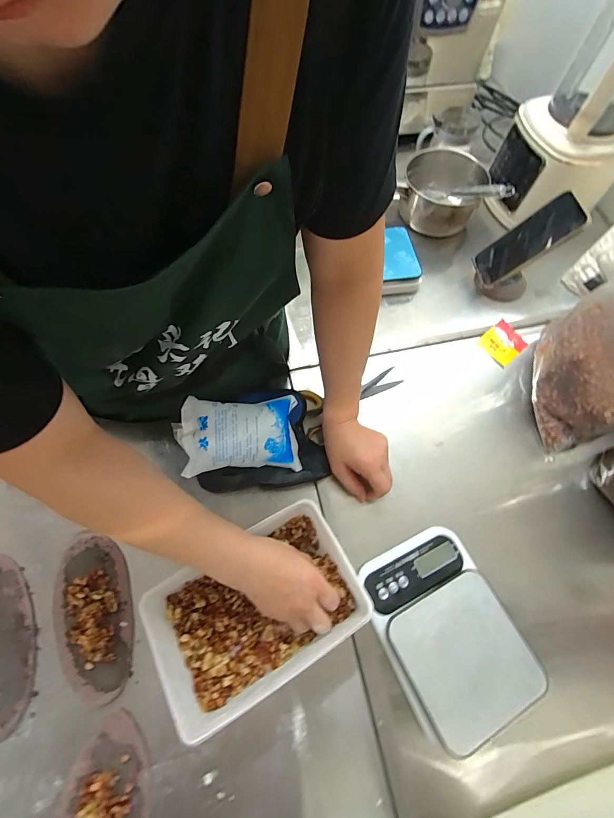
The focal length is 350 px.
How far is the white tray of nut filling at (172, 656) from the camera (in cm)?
40.4
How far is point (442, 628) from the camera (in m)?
0.397
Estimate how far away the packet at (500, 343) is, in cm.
61.2
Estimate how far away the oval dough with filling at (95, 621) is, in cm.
42.8
